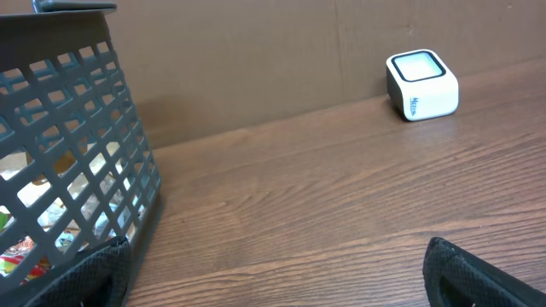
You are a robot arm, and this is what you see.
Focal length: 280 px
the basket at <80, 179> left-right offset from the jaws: left 18.0 centimeters
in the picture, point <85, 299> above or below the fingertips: below
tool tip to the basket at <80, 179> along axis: 14.8 centimeters
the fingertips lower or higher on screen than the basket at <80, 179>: lower
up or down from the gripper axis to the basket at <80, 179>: down
